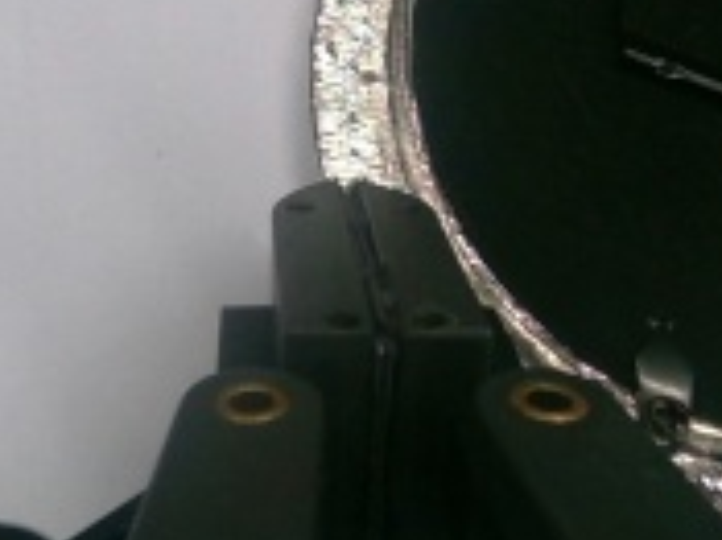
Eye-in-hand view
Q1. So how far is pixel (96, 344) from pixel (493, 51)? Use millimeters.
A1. Somewhere around 69 mm.

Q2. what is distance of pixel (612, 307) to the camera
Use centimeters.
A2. Around 11.5 cm.

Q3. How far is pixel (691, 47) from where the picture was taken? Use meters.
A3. It's 0.131 m away.

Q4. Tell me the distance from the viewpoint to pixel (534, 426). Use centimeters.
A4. I'd estimate 6.5 cm.

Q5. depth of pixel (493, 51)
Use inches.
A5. Maybe 5.1 in.

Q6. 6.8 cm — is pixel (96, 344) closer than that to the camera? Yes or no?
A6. No.

